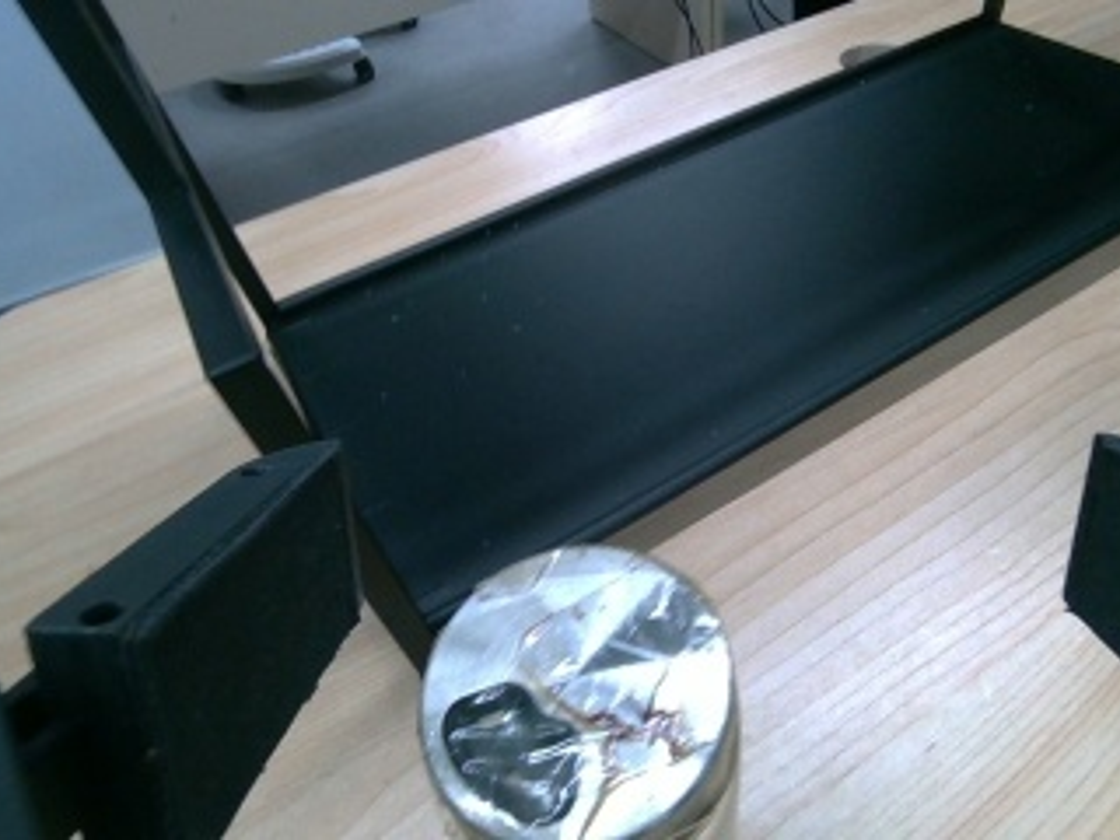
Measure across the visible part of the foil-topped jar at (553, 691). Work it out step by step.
Actual size ≈ 5.3 cm
Opposite edges: (425, 691), (733, 691)
Size in pixels = 733 - 425 = 308 px
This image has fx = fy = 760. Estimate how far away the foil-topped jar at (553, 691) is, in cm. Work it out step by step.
Depth = focal length × actual size / size in pixels = 760 × 5.3 / 308 = 13.1 cm
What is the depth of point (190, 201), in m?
0.18
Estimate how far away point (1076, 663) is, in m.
0.23
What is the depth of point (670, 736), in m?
0.12
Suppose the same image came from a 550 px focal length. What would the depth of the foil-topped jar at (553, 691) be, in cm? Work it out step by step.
Depth = focal length × actual size / size in pixels = 550 × 5.3 / 308 = 9.5 cm
